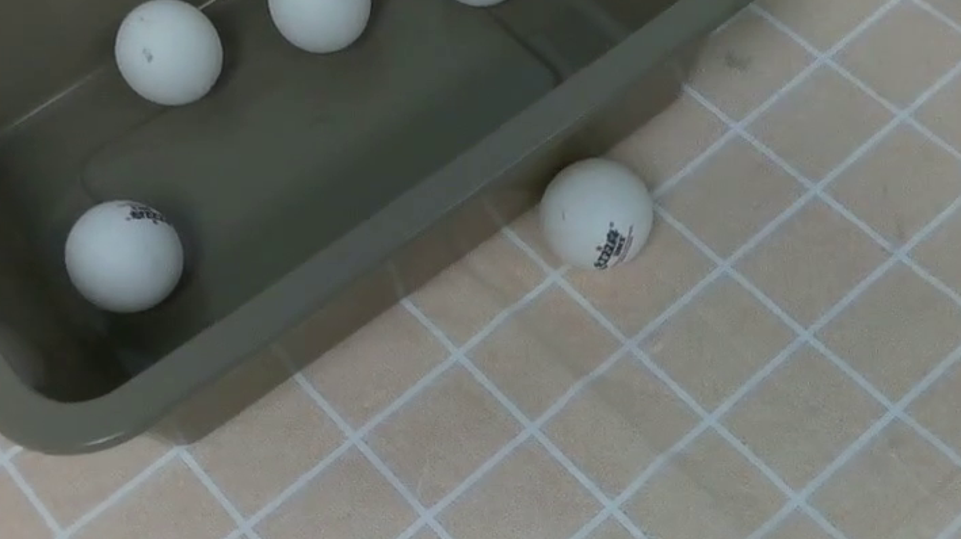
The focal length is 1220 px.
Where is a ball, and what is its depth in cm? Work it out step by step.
Pixel: (595, 205)
Endpoints: (544, 231), (650, 196)
Span in the image = sqrt((650 - 544)^2 + (231 - 196)^2) = 112 px
Physical span ≈ 3.9 cm
Distance = focal length * physical span / span in the image = 1220 * 3.9 / 112 = 42.5 cm
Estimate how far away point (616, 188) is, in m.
0.423
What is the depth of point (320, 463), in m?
0.423
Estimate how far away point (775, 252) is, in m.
0.450
